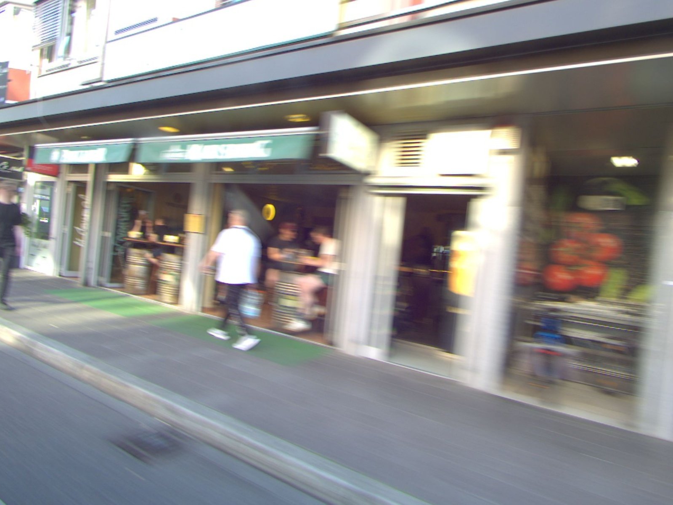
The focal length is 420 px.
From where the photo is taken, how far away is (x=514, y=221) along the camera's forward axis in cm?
455

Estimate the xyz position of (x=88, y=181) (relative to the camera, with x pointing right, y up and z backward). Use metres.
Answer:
(-5.61, 1.54, -9.45)

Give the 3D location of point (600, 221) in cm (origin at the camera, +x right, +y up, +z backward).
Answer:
(423, 48, -665)

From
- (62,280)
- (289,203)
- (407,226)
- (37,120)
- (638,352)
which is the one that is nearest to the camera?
(638,352)

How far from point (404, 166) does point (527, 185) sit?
1506 mm

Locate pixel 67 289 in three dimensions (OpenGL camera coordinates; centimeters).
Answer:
(-551, -74, -854)

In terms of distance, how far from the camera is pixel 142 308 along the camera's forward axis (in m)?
7.37

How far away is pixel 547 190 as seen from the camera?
22.6ft

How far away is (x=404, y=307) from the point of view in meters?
7.18

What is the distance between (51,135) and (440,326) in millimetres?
8936

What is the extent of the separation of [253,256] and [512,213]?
321 centimetres

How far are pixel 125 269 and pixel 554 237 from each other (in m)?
8.52

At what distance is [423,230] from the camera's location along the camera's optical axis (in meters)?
14.4

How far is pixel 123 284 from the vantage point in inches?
361

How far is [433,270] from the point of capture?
9.48m

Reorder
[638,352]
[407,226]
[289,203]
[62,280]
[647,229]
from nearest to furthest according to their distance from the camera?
[638,352] → [647,229] → [62,280] → [407,226] → [289,203]

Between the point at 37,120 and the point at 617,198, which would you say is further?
the point at 37,120

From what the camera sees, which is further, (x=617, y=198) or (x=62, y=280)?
(x=62, y=280)

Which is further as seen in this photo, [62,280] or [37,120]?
[62,280]

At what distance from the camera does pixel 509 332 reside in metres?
4.98

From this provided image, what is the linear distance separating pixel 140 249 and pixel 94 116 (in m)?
2.75

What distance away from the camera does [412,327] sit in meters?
7.78

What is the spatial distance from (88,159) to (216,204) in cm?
213
